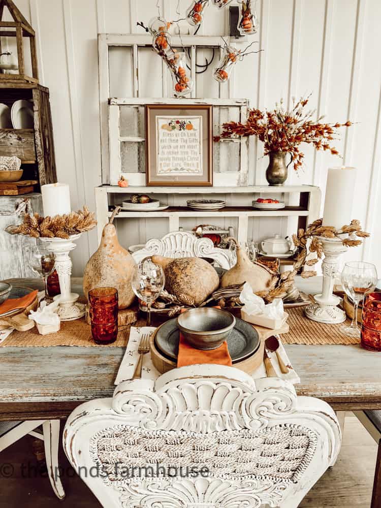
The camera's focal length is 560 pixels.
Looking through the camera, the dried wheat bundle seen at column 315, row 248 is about 5.6 feet away.
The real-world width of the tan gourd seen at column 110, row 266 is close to 0.5 feet.
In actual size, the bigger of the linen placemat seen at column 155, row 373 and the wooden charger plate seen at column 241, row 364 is the linen placemat.
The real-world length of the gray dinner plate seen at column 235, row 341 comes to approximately 0.9 feet.
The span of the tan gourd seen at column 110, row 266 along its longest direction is 1.0 feet.
